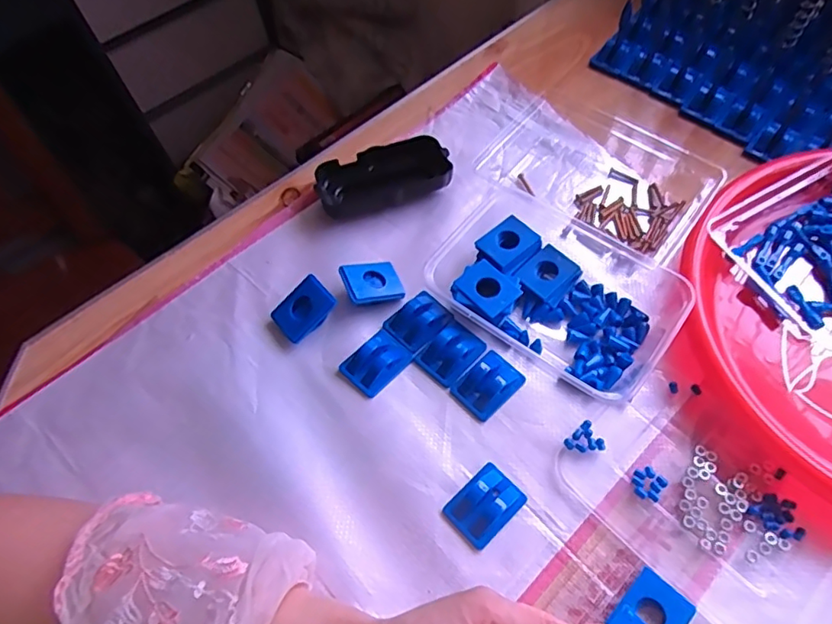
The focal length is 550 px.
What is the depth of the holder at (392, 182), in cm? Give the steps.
Edge pixels: (316, 193), (449, 154)
True size ≈ 11.7 cm
Size in the image = √((449 − 316)² + (193 − 154)²) = 139 px
Depth = focal length × true size / size in the image = 550 × 11.7 / 139 = 46.3 cm
